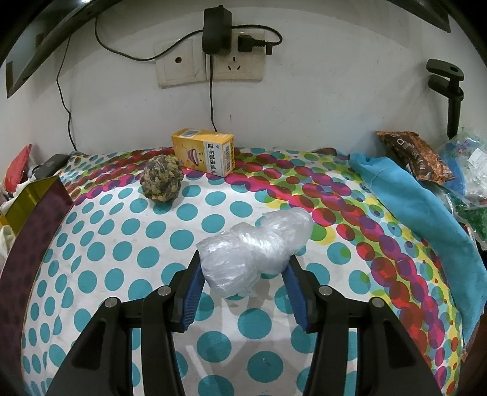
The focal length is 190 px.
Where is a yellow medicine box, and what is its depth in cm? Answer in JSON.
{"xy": [204, 150], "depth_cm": 23.0}
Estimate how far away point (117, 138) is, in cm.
31.5
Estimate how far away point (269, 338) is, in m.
0.108
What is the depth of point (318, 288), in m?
0.075
